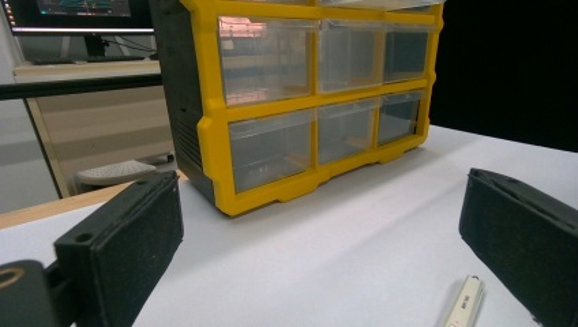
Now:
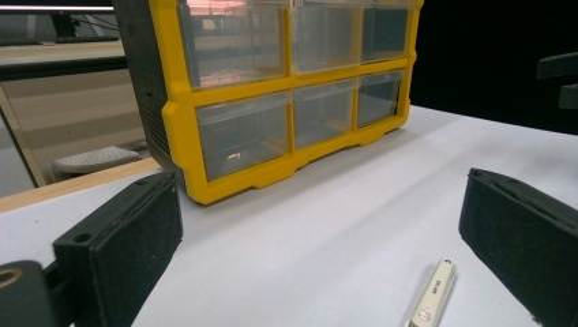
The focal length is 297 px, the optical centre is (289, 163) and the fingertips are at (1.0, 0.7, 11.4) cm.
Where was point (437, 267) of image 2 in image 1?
[465, 283]
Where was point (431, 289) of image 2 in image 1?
[460, 304]
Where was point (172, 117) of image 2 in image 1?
[206, 131]
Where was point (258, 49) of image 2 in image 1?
[284, 69]
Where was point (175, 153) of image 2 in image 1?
[207, 165]
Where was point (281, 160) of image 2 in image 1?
[304, 175]
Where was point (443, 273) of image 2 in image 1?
[471, 288]
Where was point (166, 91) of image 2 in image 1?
[202, 107]
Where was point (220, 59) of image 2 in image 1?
[247, 77]
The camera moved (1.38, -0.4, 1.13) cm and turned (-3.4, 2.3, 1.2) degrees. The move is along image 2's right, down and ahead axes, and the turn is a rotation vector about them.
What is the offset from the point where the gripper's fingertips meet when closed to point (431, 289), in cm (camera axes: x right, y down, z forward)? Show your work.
Same point in image 1: (460, 304)
Lens distortion: small
Without the rotation = (460, 304) rotated by (3.4, -2.3, -1.2) degrees = (443, 277)
Disparity in x = 443 - 431 = 12 px
Pixels from centre = 443 - 289 = 154 px
Depth = (focal length * move right - pixels from centre * move ahead) / disparity = (297 * 1.38 - 154 * 1.13) / 12 = (409.86 - 174.02) / 12 = 235.84 / 12 = 19.7 cm
Right of the camera = (x - centre x) * depth / focal length = (431 - 289) * 19.7 / 297 = 9.4 cm
Down from the camera = (y - centre y) * depth / focal length = (289 - 163) * 19.7 / 297 = 8.4 cm
From the fingertips = (right, down, depth) - fingertips = (9.4, 8.4, 19.7) - (1.0, 0.7, 11.4) = (8.4, 7.7, 8.3) cm
Between the fingers? no
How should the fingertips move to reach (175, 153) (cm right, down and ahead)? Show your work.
Same point in image 1: (207, 165)
Lens distortion: small
Without the rotation = (207, 165) rotated by (3.4, -2.3, -1.2) degrees = (194, 149)
Disparity in x = 194 - 175 = 19 px
Pixels from centre = 194 - 289 = -95 px
Depth = (focal length * move right - pixels from centre * move ahead) / disparity = (297 * 1.38 - (-95) * 1.13) / 19 = (409.86 - (-107.35)) / 19 = 517.21 / 19 = 27.2 cm
Right of the camera = (x - centre x) * depth / focal length = (175 - 289) * 27.2 / 297 = -10.4 cm
Down from the camera = (y - centre y) * depth / focal length = (153 - 163) * 27.2 / 297 = -0.9 cm
From the fingertips = (right, down, depth) - fingertips = (-10.4, -0.9, 27.2) - (1.0, 0.7, 11.4) = (-11.4, -1.6, 15.8) cm
Between the fingers? no
